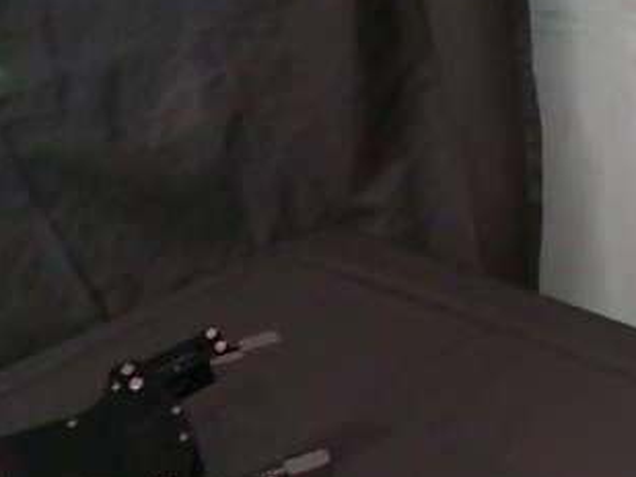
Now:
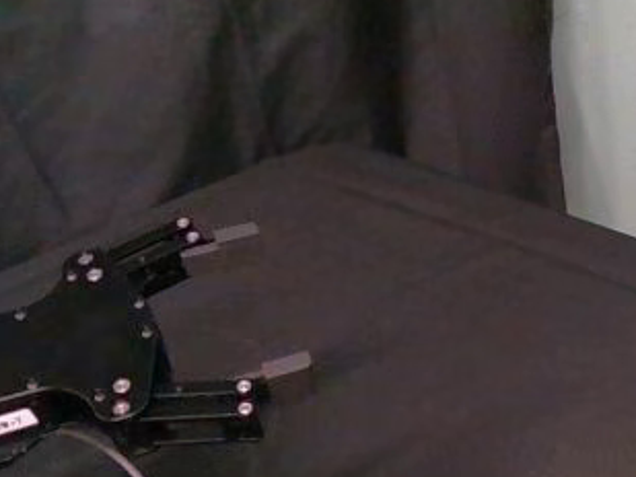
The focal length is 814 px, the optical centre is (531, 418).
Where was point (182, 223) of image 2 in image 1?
[210, 333]
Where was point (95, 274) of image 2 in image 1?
[136, 383]
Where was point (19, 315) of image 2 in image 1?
[71, 423]
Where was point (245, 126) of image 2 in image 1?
[253, 218]
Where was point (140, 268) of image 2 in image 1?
[175, 375]
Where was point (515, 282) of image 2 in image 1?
[507, 366]
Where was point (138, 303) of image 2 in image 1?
[175, 408]
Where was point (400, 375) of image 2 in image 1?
[403, 456]
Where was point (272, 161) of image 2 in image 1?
[278, 248]
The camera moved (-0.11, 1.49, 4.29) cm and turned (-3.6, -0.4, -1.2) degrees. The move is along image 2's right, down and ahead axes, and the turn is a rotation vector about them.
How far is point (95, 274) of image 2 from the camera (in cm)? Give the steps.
Match in image 1: (136, 383)
Lens distortion: small
With the camera's turn undone = (136, 383) rotated by (3.6, 0.4, 1.2) degrees = (142, 324)
Disparity in y = 324 − 274 = 50 px
Pixels from centre = 324 − 418 = -94 px
Depth = (focal length × move down − pixels from centre × move ahead) / disparity = (814 × 1.49 − (-94) × 4.29) / 50 = (1212.86 − (-403.26)) / 50 = 1616.12 / 50 = 32.3 cm
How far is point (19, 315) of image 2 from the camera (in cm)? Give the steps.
Match in image 1: (71, 423)
Lens distortion: small
With the camera's turn undone = (71, 423) rotated by (3.6, 0.4, 1.2) degrees = (78, 362)
Disparity in x = 78 − 19 = 59 px
Pixels from centre = 78 − 531 = -453 px
Depth = (focal length × move right − pixels from centre × move ahead) / disparity = (814 × (-0.11) − (-453) × 4.29) / 59 = (-89.54 − (-1943.37)) / 59 = 1853.83 / 59 = 31.4 cm
